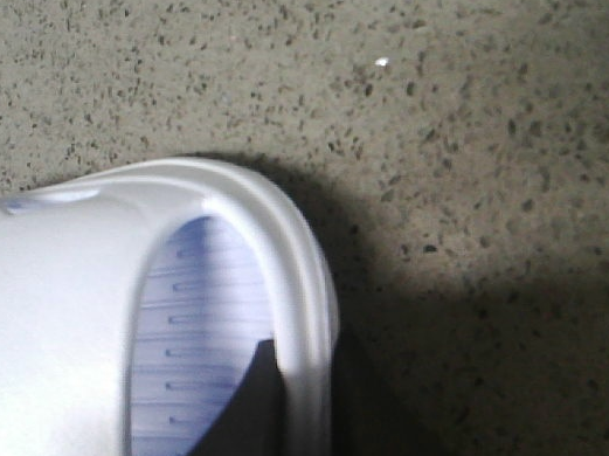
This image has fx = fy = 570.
Input: Please identify which of the spot at (96, 323) and the spot at (82, 144) is nearest the camera. Answer in a sentence.
Output: It's the spot at (96, 323).
Input: camera to the spot at (74, 236) distance pls
Tell me briefly.
Output: 5.9 in from the camera.
Input: Could you work out the distance between the spot at (71, 269) and the spot at (510, 157)? Tell me briefly.
Output: approx 4.3 in
Input: depth from camera for the spot at (435, 123)
Tell me briefly.
Output: 5.1 in, roughly.
Input: So is the spot at (361, 282) further from the camera than 11 in, would you say?
Output: no
Input: The spot at (510, 157): more than 2 in from the lens or not?
Output: yes
